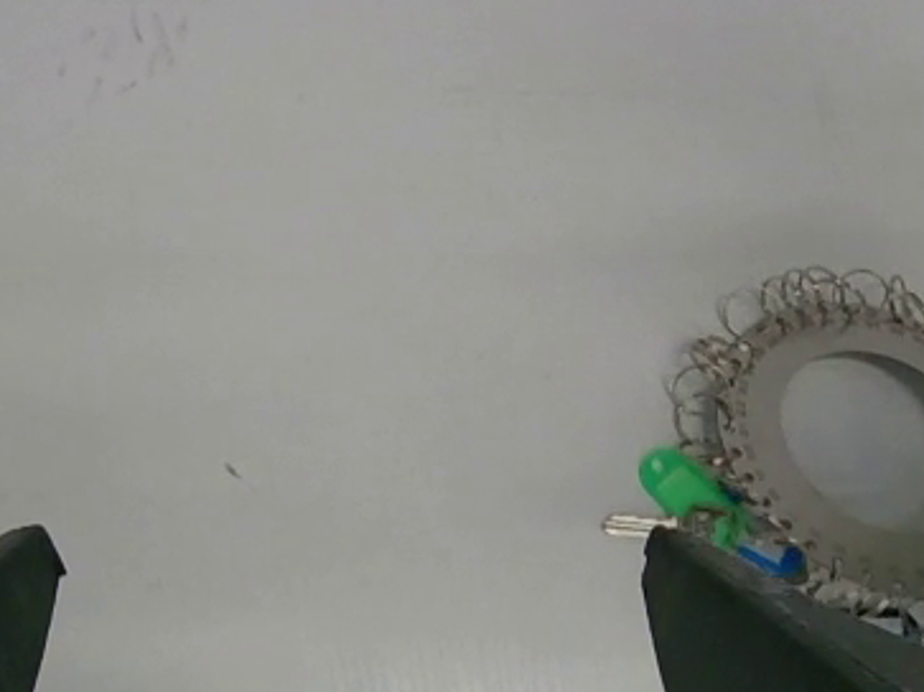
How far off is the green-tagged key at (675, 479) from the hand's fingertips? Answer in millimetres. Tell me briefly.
From the fingertips, the distance to the green-tagged key at (675, 479) comes to 278 millimetres.

